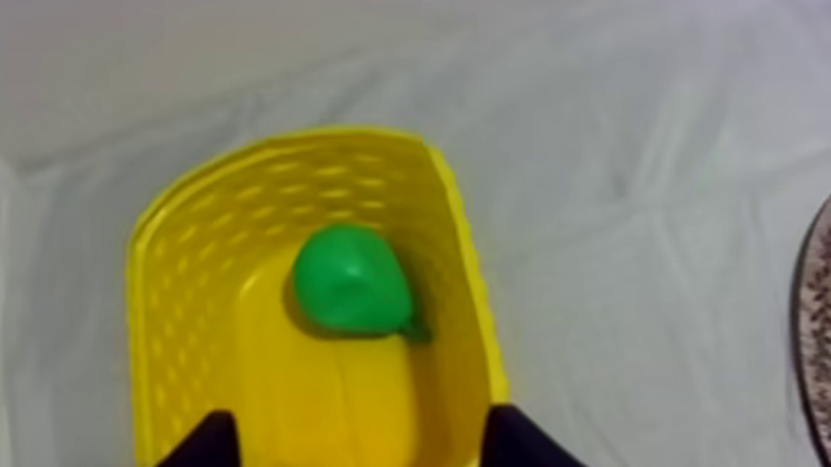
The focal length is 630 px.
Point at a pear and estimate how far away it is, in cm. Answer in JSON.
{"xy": [351, 280], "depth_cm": 39.8}
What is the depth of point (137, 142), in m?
0.556
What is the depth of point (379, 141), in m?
0.364
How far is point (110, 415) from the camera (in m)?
0.463
